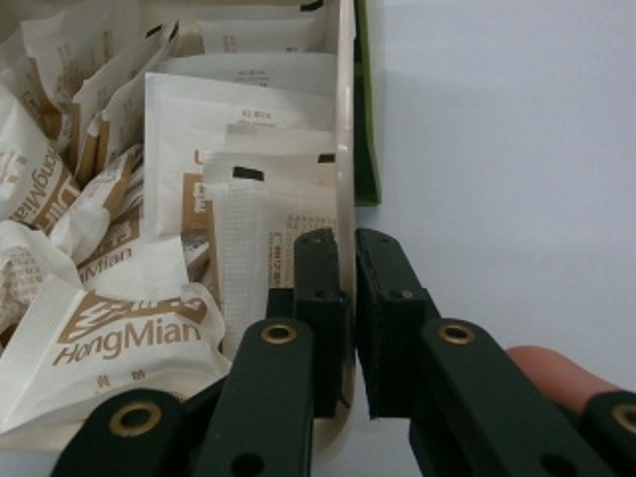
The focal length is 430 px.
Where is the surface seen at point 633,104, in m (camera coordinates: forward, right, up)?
(0.225, 0.163, 0.069)

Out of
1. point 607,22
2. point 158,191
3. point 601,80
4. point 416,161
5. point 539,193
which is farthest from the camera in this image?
point 607,22

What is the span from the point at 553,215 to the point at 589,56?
0.131 m

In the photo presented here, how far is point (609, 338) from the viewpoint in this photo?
0.152 metres

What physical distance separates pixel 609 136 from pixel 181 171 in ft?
0.675

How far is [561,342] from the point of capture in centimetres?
15.3

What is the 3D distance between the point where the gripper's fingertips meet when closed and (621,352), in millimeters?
109

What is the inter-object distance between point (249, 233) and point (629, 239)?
0.161m

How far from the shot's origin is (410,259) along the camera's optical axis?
18.2 cm

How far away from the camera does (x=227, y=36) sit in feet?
0.510

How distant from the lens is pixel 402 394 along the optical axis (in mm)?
75

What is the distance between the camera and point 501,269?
174mm

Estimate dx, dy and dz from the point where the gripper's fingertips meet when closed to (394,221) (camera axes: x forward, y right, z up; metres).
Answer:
(0.083, 0.028, 0.014)

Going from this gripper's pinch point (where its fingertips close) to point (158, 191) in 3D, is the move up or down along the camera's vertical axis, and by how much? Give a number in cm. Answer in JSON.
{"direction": "up", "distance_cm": 1.9}

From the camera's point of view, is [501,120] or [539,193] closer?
[539,193]

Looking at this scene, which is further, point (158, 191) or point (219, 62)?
point (219, 62)

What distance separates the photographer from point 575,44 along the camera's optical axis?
26.4 cm

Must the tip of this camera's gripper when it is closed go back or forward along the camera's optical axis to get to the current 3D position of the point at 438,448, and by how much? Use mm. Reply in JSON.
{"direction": "back", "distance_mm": 46}

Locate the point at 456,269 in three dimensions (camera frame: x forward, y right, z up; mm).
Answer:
(176, 56, -12)

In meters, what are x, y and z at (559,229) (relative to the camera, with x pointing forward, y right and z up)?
(0.182, 0.101, 0.004)

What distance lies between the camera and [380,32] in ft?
0.980

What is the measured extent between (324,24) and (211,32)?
0.134 feet

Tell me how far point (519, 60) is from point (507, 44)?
1.9 cm

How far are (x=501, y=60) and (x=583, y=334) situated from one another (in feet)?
0.591

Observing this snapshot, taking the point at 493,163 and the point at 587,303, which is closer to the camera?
the point at 587,303

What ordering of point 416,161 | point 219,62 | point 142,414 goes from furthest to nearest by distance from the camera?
1. point 416,161
2. point 219,62
3. point 142,414

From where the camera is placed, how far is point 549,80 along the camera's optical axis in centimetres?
24.5
